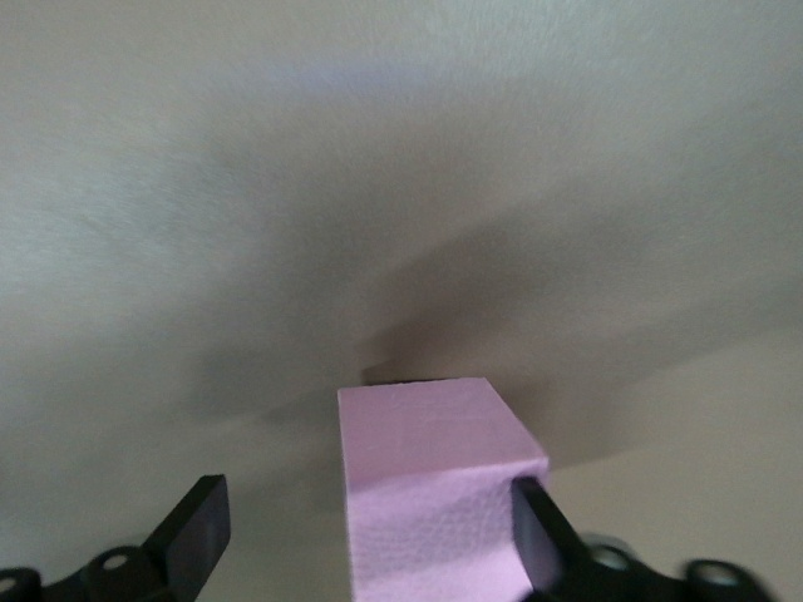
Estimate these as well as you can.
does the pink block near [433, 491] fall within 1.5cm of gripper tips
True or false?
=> False.
